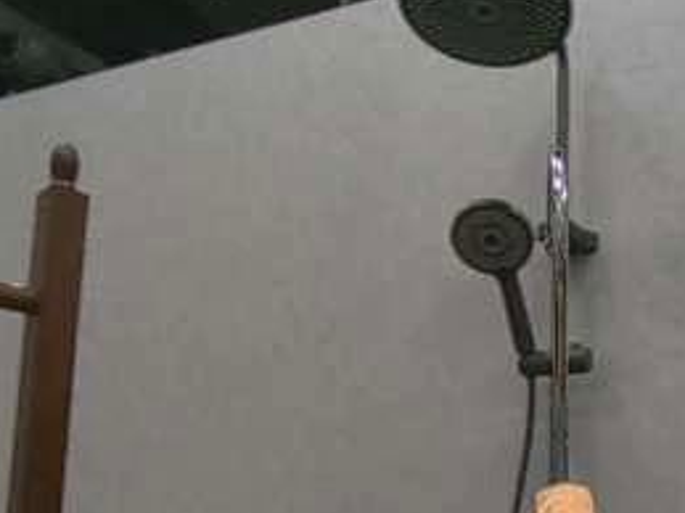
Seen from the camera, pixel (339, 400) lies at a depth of 1.72 m.
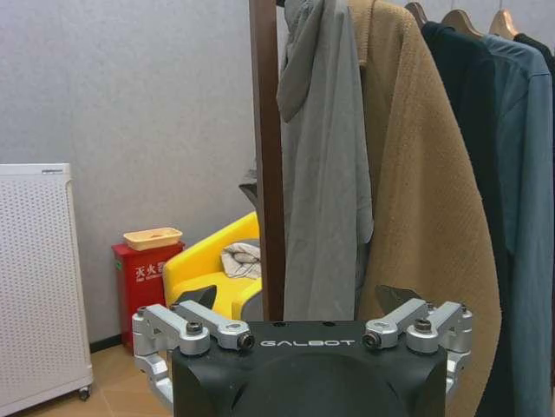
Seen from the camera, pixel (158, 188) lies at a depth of 2.05 m.
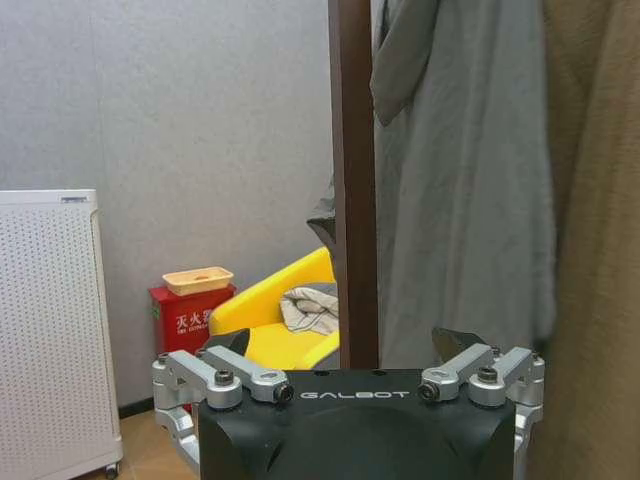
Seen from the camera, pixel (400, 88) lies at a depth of 0.35 m.
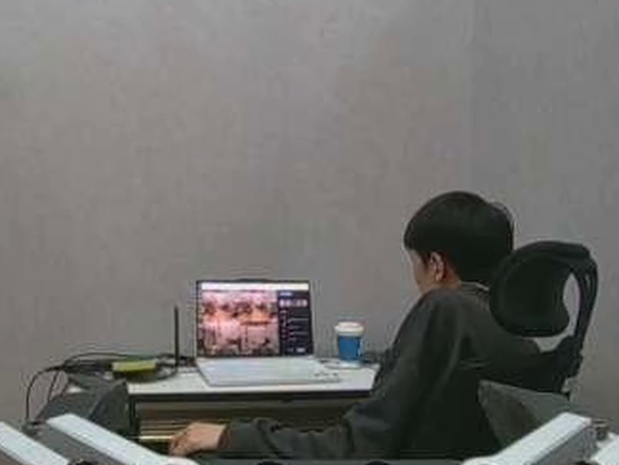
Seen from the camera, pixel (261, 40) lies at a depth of 2.37 m.
